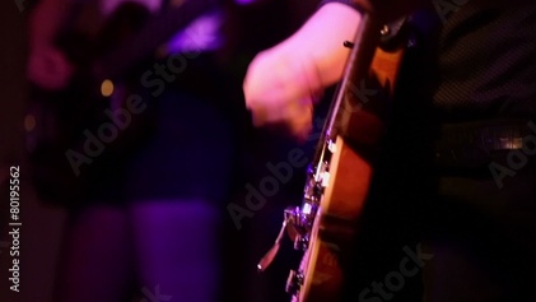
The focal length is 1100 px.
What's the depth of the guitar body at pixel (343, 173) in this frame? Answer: 1158 mm.
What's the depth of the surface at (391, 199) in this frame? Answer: 1180 mm.
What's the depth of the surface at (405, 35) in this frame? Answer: 1165 mm.
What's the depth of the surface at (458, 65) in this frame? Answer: 1149 mm.
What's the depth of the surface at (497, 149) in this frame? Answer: 1118 mm.
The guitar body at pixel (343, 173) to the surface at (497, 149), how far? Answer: 163 mm.
